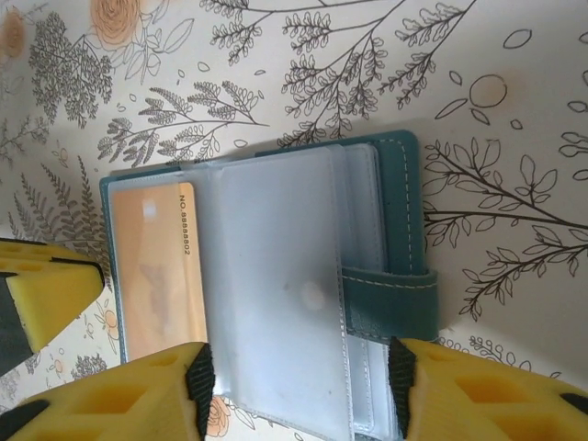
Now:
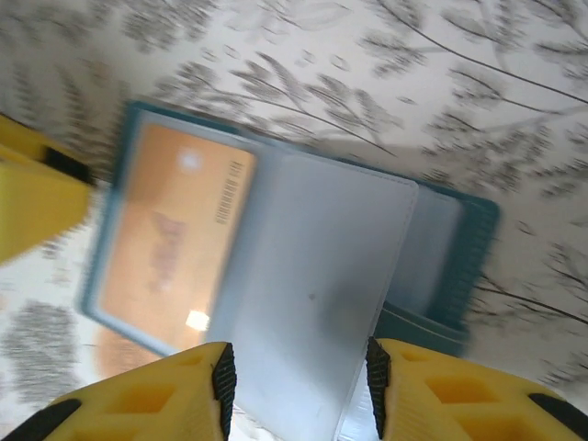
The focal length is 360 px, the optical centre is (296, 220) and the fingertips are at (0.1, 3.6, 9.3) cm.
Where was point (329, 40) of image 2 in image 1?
[190, 52]
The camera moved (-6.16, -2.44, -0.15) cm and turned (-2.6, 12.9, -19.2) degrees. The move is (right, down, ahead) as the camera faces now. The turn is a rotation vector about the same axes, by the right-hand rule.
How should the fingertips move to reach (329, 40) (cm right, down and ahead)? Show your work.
In image 1: (190, 52)
Lens distortion: small
Without the rotation = (190, 52) rotated by (2.6, -12.9, 19.2) degrees = (165, -25)
Shift in x = 165 - 329 = -164 px
Pixels from centre = 165 - 296 = -131 px
Depth = (focal length * move right - pixels from centre * move ahead) / shift = (360 * (-6.16) - (-131) * (-0.15)) / (-164) = (-2217.6 - 19.65) / (-164) = -2237.25 / (-164) = 13.6 cm
Right of the camera = (x - centre x) * depth / focal length = (329 - 296) * 13.6 / 360 = 1.2 cm
Down from the camera = (y - centre y) * depth / focal length = (40 - 220) * 13.6 / 360 = -6.8 cm
From the fingertips = (right, down, depth) - fingertips = (1.2, -6.8, 13.6) - (0.1, 3.6, 9.3) = (1.1, -10.4, 4.3) cm
Between the fingers? no
